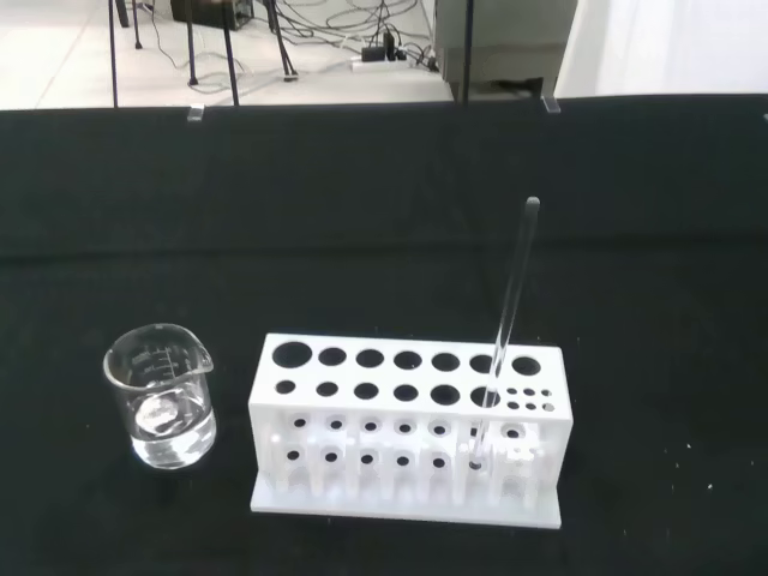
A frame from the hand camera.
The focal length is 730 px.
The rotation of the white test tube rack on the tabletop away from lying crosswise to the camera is 3°.
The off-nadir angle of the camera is 49°.
